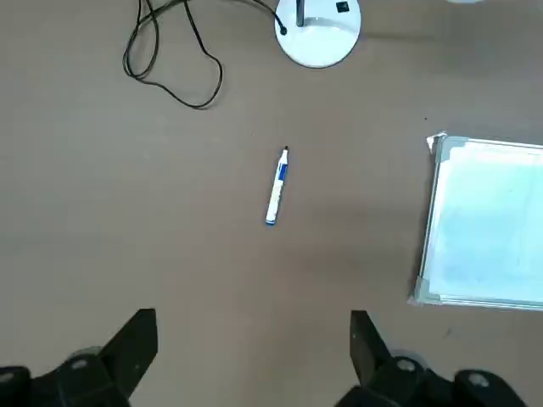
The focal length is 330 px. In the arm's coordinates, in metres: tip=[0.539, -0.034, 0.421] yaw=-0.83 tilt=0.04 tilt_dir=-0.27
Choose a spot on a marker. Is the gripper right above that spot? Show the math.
Marker: pixel (283, 161)
Spot straight below the gripper: (264, 212)
Offset right in the image: about 0.033 m
Offset up in the image: about 0.086 m
Image right, in the arm's axes = (cos(yaw), sin(yaw)) = (cos(-0.83), sin(-0.83)) = (0.675, -0.738)
Image up, in the arm's axes = (-sin(yaw), cos(yaw)) = (0.738, 0.675)
Move = offset right * image right + offset up * image up = 0.033 * (0.675, -0.738) + 0.086 * (0.738, 0.675) = (0.086, 0.034) m
Target = tip + move = (0.539, -0.034) + (0.086, 0.034) = (0.625, 0.000) m
Distance to move = sqrt(0.086^2 + 0.034^2) = 0.092 m
Lined up (within 0.02 m)? 0.092 >= 0.02, so no
